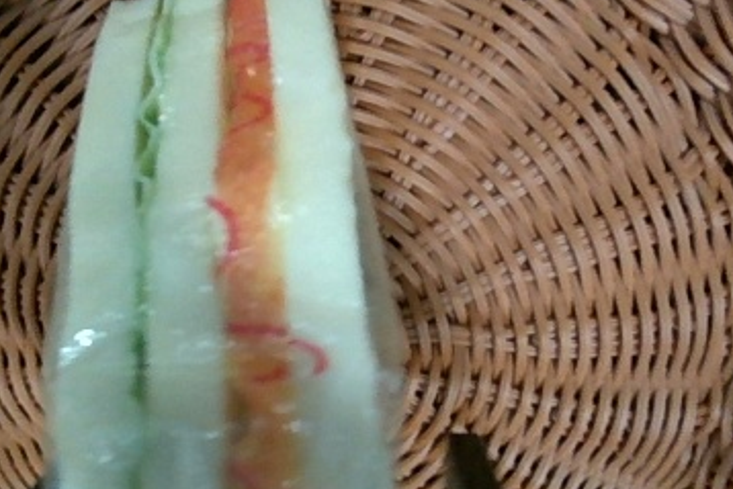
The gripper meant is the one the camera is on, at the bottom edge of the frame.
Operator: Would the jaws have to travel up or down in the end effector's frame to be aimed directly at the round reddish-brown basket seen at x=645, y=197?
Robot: up
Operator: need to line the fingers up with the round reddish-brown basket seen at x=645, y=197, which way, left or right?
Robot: right
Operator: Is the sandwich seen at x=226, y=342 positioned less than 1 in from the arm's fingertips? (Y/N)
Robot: N
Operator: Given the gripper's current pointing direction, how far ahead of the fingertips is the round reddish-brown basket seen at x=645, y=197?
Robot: around 2.9 cm
